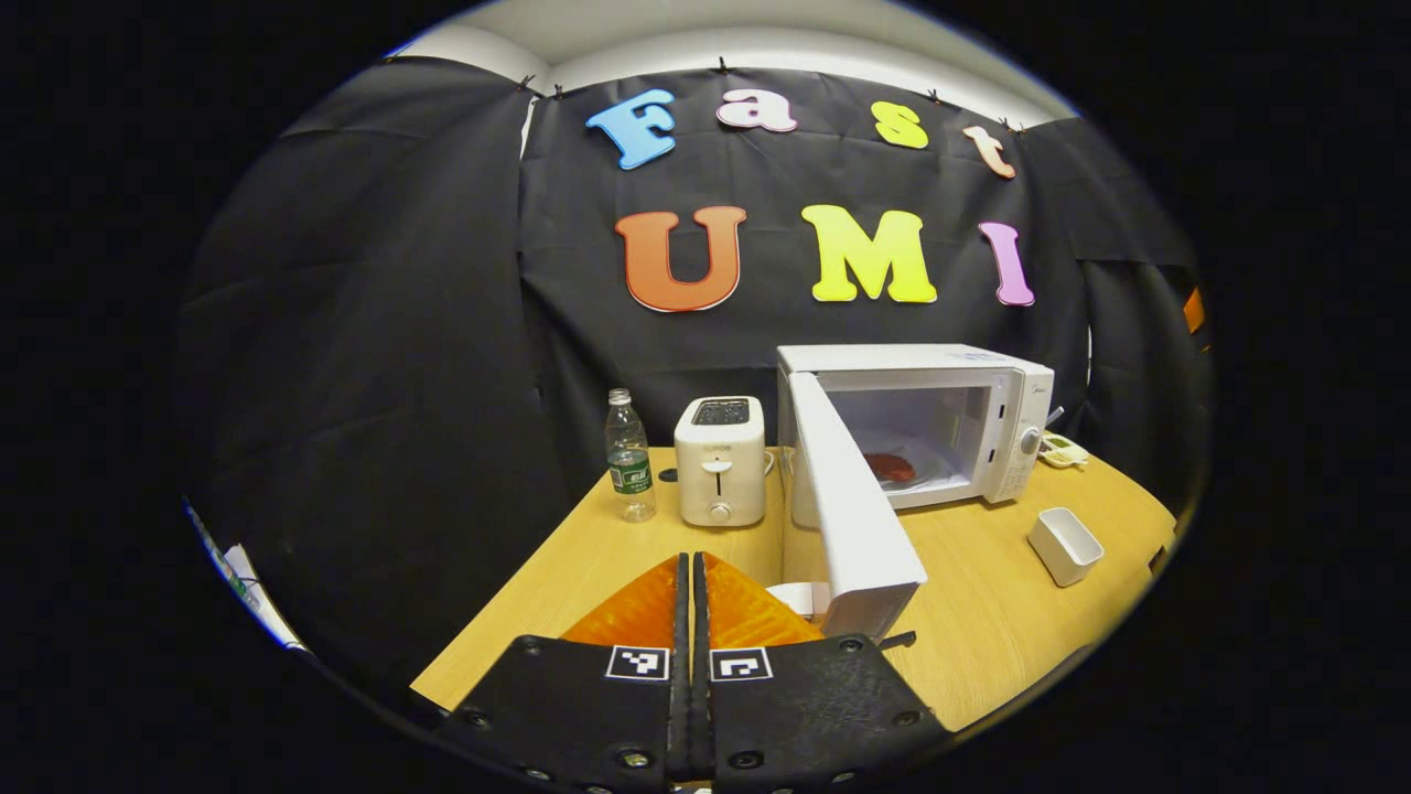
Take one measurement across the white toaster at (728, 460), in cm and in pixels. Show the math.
Actual span ≈ 11.2 cm
Edges: (677, 460), (764, 460)
Span in the image = 764 − 677 = 87 px
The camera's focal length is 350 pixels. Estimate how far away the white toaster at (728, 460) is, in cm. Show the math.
Depth = focal length × actual span / span in the image = 350 × 11.2 / 87 = 45.1 cm
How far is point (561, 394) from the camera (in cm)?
82.0
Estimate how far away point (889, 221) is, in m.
0.71
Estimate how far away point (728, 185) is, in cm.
72.1
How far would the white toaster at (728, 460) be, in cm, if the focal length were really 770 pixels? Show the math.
Depth = focal length × actual span / span in the image = 770 × 11.2 / 87 = 99.1 cm
